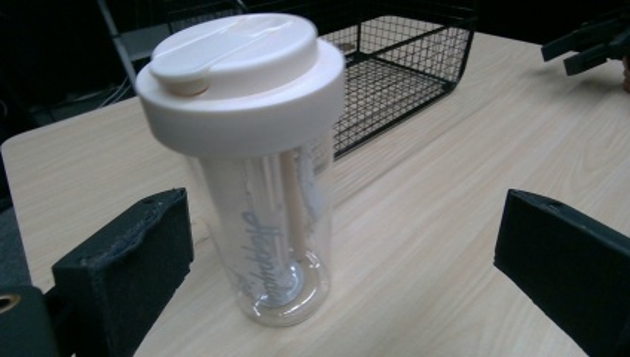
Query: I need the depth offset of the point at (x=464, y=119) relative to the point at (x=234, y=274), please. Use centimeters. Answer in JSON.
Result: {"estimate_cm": 23.0}
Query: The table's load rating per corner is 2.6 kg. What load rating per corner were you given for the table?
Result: 2.6 kg
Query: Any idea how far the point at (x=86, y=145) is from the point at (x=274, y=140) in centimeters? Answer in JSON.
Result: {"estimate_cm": 40.5}
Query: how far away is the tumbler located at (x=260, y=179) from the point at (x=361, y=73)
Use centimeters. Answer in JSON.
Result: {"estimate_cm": 45.0}
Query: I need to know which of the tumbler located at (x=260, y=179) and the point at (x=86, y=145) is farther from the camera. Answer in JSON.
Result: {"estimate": "point at (x=86, y=145)"}
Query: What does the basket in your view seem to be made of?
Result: It seems to be made of black metal wire mesh.
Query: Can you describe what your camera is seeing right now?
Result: A clear tumbler with a white lid stands on a pale wood-look table, between two dark gripper fingers. Behind it is a black wire mesh basket, and another dark object is partly visible at the upper right. The area beyond the table is mostly dark.
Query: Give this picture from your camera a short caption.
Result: Clear tumbler between gripper fingers
